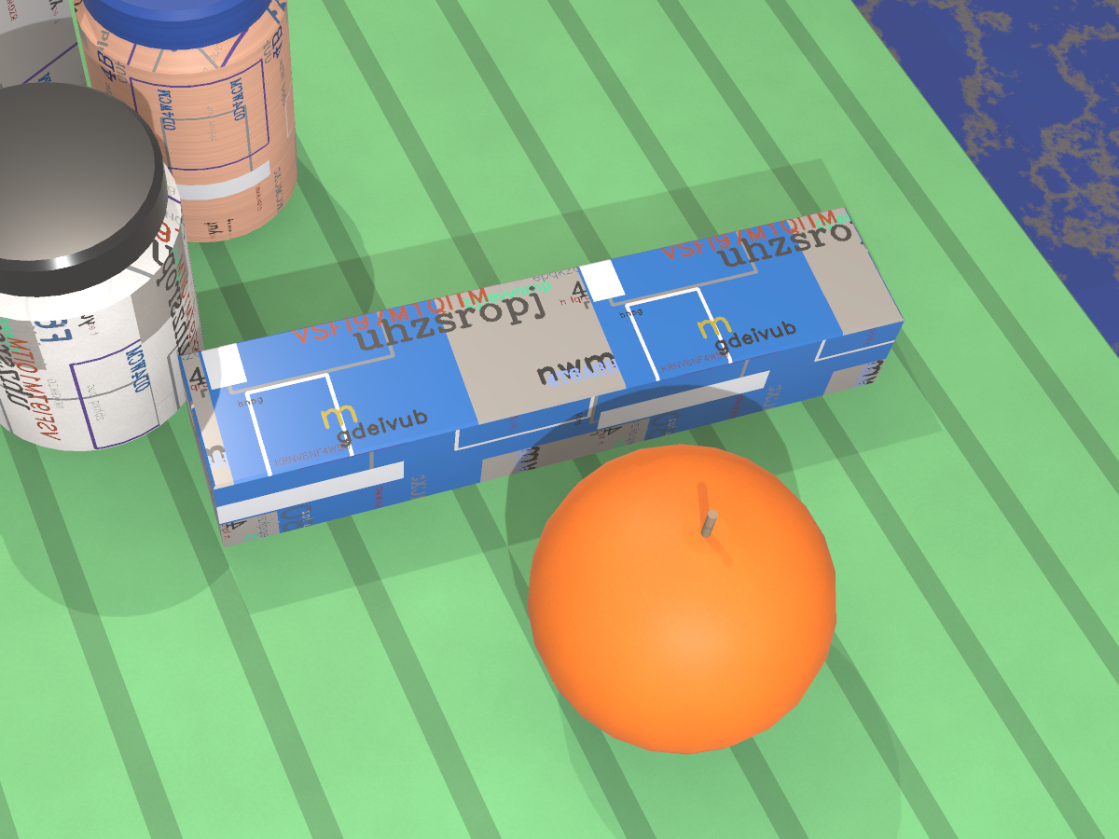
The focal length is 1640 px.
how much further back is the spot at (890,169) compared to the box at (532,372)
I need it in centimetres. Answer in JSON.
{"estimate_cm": 10.2}
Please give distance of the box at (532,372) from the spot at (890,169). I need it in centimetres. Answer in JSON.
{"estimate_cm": 17.7}
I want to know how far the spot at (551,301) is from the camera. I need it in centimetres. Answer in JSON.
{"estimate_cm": 48.7}
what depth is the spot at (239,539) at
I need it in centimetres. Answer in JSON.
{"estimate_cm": 47.5}
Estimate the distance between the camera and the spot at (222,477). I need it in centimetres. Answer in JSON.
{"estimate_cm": 44.7}
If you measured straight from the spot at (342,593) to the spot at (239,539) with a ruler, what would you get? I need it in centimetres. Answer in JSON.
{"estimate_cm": 3.4}
